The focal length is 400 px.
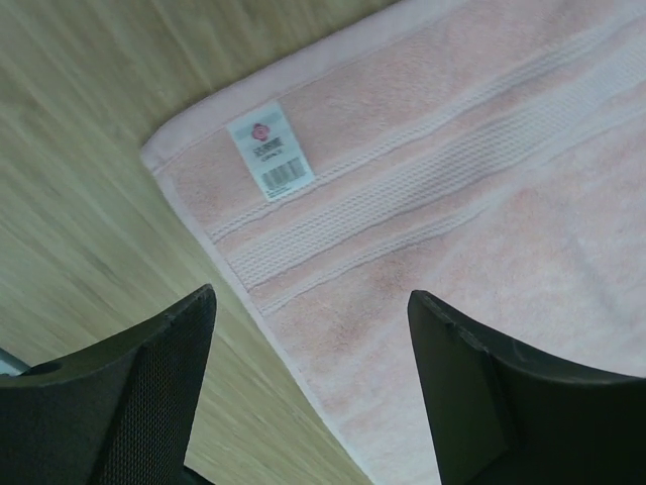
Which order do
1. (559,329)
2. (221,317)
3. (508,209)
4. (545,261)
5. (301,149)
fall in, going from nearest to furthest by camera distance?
(301,149) → (221,317) → (508,209) → (545,261) → (559,329)

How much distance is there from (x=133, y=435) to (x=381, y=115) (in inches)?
7.73

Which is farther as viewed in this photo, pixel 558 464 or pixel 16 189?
pixel 16 189

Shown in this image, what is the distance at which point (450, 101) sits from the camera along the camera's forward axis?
232 millimetres

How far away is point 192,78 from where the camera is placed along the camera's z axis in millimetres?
190

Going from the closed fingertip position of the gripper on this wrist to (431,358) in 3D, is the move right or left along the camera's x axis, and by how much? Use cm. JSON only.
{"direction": "right", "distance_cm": 3.6}

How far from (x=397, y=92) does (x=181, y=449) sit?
0.198 metres

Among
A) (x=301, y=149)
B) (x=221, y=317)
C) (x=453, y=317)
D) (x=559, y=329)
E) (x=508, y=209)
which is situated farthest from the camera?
(x=559, y=329)

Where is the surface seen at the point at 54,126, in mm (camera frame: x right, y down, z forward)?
(-126, -55, 183)

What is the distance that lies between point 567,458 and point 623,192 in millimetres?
328

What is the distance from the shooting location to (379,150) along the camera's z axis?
0.235 m

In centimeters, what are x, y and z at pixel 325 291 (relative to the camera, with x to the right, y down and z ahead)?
(0.1, 3.2, 27.5)

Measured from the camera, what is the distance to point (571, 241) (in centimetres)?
32.1

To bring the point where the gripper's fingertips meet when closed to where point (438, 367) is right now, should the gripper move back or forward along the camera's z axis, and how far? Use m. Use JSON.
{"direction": "back", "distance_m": 0.036}

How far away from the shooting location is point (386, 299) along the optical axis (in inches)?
11.60

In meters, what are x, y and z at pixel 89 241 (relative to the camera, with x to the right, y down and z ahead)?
(-0.128, -0.002, 0.214)

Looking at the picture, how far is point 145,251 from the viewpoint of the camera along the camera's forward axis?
0.225 metres

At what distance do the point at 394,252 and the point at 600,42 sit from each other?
18.0 centimetres

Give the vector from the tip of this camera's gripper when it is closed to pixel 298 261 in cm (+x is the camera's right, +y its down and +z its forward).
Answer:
(-1.3, -0.8, 10.8)

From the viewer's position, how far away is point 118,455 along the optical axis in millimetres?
76

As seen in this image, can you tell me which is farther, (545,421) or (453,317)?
(453,317)

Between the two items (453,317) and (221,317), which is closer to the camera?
(453,317)

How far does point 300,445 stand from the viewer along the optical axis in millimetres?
353

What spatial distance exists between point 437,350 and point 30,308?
0.748 feet

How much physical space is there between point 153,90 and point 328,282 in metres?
0.156

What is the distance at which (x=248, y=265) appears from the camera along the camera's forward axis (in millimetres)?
249

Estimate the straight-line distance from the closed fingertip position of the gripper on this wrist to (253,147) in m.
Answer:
0.102
